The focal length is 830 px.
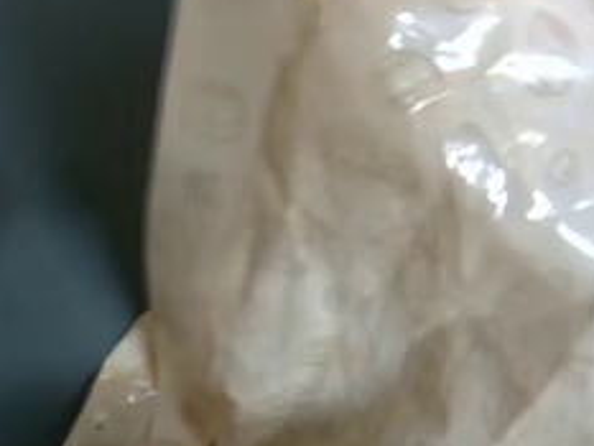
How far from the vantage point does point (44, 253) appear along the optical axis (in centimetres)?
10.1

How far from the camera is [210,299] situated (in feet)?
0.33

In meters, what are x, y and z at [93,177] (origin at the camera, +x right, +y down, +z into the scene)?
(-0.025, -0.006, 0.103)

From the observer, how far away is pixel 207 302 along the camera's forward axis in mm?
100

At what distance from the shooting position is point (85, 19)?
0.10m

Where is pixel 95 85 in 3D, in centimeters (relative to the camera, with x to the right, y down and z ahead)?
(-2.5, -1.7, 10.3)

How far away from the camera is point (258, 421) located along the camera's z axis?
9.7cm

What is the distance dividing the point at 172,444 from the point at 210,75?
0.05 meters

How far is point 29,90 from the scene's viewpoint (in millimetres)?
101

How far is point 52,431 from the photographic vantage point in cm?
10.2

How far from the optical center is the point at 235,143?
10.4 cm

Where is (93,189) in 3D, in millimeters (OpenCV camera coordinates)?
(-25, -4, 103)

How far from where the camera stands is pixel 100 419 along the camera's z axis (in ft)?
0.33
